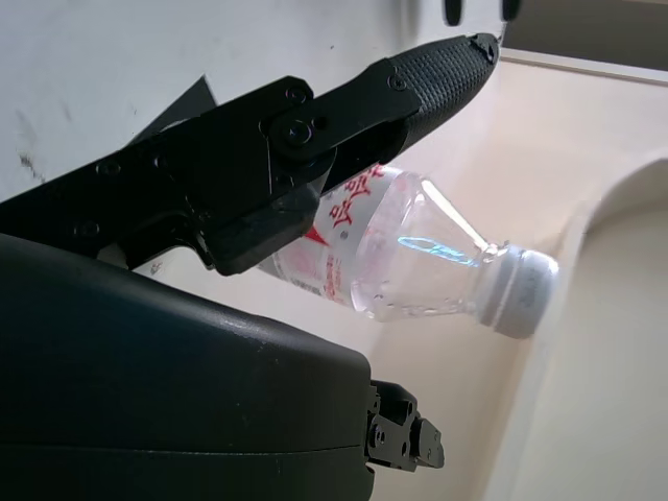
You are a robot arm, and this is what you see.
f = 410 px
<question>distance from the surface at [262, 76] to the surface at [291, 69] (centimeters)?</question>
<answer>2.9</answer>
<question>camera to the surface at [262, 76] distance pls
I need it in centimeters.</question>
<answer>23.3</answer>
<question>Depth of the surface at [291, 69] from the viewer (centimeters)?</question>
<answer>25.4</answer>
